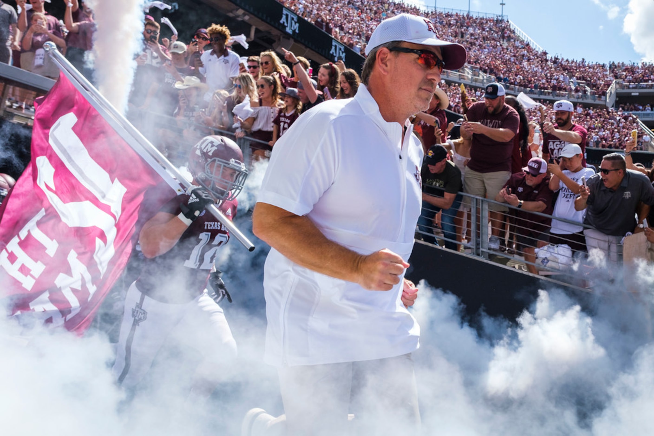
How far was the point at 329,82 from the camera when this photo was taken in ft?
23.6

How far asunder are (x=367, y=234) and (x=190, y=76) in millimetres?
6650

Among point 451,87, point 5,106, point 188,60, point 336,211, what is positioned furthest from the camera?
point 451,87

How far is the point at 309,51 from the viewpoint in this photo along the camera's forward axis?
19.5 metres

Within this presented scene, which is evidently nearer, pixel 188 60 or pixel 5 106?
pixel 5 106

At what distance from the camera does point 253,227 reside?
83.0 inches

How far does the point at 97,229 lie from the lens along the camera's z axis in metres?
3.33

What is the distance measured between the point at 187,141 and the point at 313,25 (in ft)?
37.6

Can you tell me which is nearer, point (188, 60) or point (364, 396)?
point (364, 396)

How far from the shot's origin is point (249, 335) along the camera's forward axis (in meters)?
5.86

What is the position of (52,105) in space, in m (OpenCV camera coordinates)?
(-1.72, -0.71, 3.60)

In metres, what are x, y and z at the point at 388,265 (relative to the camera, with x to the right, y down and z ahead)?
(0.19, 0.15, 1.81)

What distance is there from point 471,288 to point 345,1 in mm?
29450

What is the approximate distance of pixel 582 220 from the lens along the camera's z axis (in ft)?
20.9

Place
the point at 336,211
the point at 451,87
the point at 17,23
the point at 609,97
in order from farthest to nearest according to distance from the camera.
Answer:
the point at 609,97, the point at 451,87, the point at 17,23, the point at 336,211

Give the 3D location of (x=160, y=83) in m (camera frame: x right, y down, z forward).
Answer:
(-2.33, -1.88, 8.04)

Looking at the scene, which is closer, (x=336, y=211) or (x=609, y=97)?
(x=336, y=211)

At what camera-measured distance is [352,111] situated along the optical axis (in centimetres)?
214

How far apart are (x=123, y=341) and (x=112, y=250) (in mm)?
1045

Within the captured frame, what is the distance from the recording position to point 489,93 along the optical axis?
21.6 ft

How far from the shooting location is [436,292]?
22.8ft

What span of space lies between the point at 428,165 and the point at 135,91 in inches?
165

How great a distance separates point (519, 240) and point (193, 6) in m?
13.0
